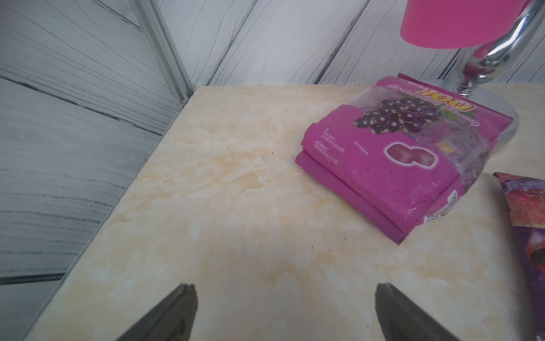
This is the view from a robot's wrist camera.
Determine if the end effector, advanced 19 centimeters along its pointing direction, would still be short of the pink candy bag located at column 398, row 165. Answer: no
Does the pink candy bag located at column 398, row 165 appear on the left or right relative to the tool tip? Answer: right
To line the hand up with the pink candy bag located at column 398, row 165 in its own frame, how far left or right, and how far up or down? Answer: 9.9 centimeters right; 2.6 centimeters up
